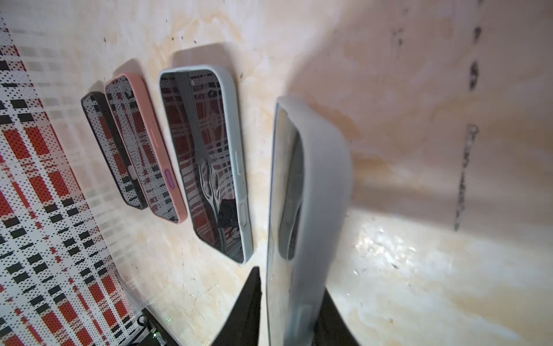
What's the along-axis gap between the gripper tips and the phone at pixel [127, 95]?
135 millimetres
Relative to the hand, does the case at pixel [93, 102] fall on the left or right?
Left
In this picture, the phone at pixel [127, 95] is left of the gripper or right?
Left
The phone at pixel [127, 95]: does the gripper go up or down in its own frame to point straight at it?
Up
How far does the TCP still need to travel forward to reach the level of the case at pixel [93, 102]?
186 millimetres
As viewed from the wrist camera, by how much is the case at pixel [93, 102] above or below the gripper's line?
Up by 49 millimetres
